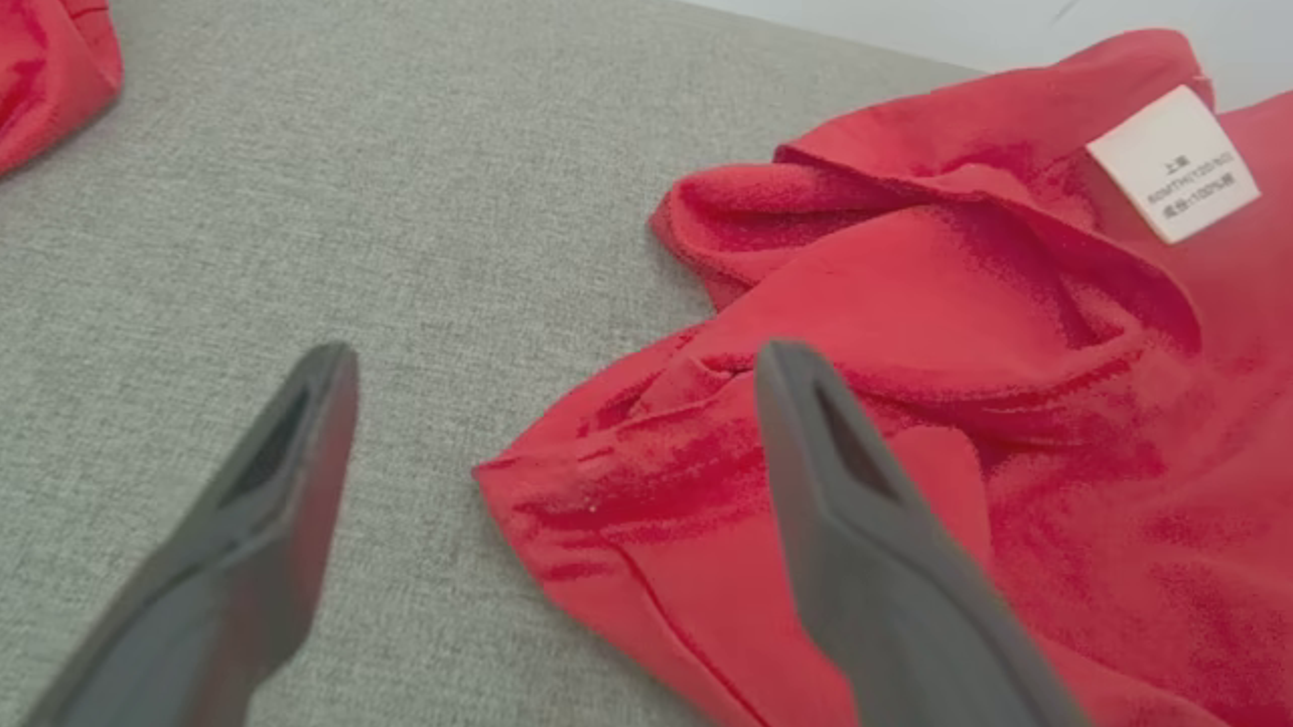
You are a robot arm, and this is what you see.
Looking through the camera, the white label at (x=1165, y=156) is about 22.5 centimeters away.
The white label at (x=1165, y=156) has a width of 2.6 centimeters.
